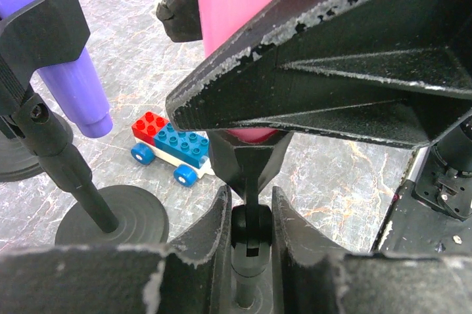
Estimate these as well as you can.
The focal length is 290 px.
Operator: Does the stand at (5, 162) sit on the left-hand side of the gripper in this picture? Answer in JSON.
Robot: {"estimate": true}
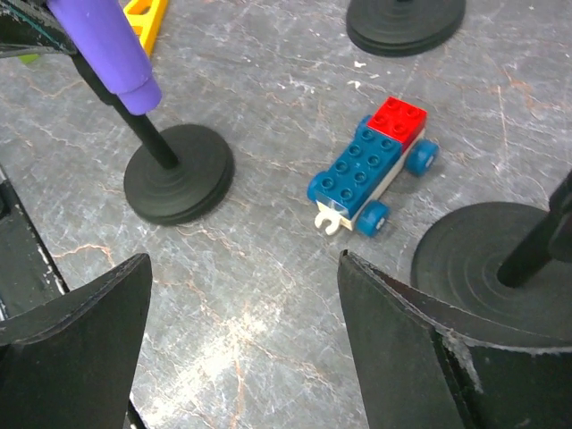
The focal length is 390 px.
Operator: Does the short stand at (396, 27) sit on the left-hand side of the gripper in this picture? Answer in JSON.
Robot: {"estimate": false}
